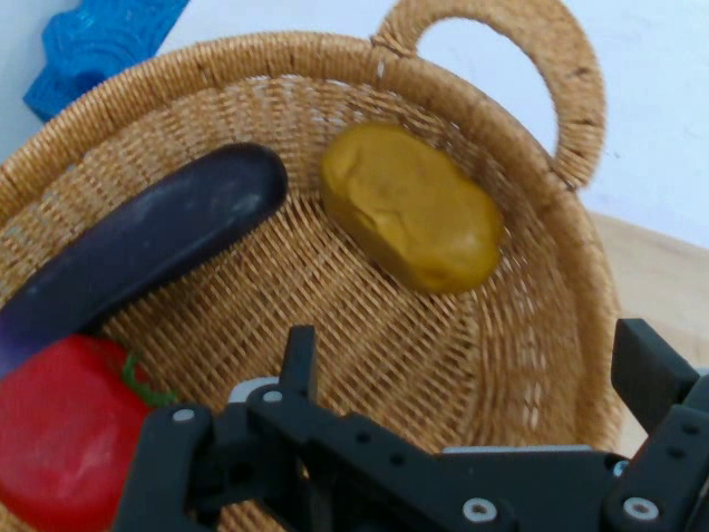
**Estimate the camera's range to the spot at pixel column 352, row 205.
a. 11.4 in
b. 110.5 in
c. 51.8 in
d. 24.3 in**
a

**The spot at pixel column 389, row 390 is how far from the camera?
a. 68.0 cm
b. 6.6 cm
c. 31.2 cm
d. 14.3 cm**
c

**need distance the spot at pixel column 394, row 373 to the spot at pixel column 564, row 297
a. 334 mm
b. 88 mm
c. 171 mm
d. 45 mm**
b

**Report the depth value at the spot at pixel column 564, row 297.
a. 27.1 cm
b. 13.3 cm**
a

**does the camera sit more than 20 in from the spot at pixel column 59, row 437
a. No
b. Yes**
a

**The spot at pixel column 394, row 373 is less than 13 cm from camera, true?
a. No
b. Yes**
a

